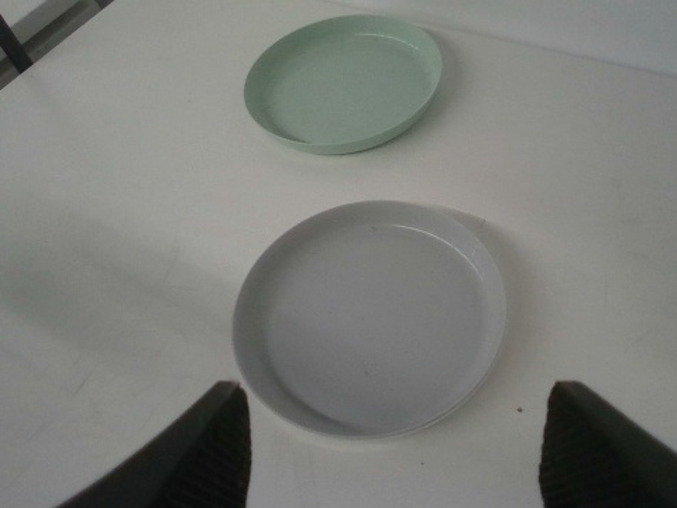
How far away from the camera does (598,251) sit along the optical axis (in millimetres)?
457

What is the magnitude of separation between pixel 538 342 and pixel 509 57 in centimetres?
31.4

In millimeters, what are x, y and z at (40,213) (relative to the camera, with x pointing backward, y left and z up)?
(-590, 269, 36)

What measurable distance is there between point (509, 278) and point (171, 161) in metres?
0.332

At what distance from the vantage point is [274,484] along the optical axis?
0.397m

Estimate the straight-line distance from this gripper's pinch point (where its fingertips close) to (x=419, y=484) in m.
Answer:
0.286

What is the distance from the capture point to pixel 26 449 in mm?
446

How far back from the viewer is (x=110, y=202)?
0.582 metres

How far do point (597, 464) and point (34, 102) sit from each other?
2.413ft

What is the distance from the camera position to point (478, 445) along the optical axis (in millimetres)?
388

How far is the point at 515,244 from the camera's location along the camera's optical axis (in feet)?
1.555

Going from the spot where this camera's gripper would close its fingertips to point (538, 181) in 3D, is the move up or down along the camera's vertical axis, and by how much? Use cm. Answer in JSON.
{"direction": "up", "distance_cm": 9.0}

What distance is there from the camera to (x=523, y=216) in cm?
48.9

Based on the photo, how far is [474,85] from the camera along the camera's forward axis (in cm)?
59.4

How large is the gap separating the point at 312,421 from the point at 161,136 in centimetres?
35.1

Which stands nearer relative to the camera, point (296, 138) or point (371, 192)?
point (371, 192)

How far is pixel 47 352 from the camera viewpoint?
1.620 ft

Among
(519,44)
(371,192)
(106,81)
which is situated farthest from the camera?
(106,81)

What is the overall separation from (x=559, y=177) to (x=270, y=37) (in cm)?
36.3

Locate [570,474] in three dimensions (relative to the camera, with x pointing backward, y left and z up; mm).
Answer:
(-103, -38, -36)

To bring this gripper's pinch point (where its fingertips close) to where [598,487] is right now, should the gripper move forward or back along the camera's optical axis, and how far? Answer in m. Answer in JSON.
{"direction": "back", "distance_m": 0.026}

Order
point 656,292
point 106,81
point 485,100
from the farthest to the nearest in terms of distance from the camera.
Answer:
point 106,81, point 485,100, point 656,292

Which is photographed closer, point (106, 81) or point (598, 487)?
point (598, 487)

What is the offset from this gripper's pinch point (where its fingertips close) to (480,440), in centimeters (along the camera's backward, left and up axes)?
(-27.1, -7.6, -8.3)

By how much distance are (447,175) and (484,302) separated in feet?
0.434

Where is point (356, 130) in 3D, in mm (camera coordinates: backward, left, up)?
(-581, -16, 112)

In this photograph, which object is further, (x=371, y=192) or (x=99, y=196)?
(x=99, y=196)
